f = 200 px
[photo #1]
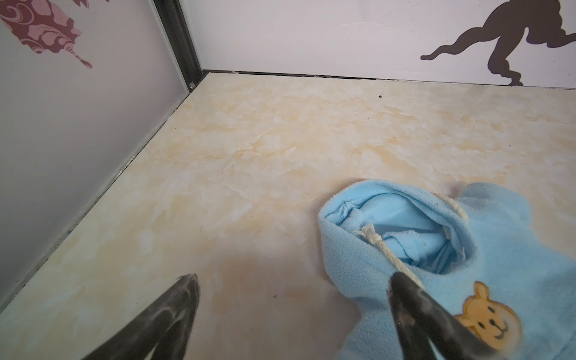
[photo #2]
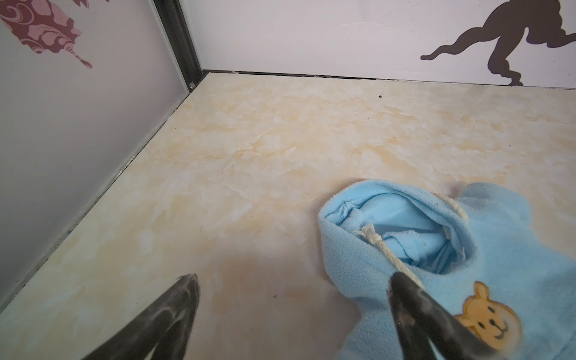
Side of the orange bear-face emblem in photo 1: right.
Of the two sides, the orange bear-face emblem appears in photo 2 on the right.
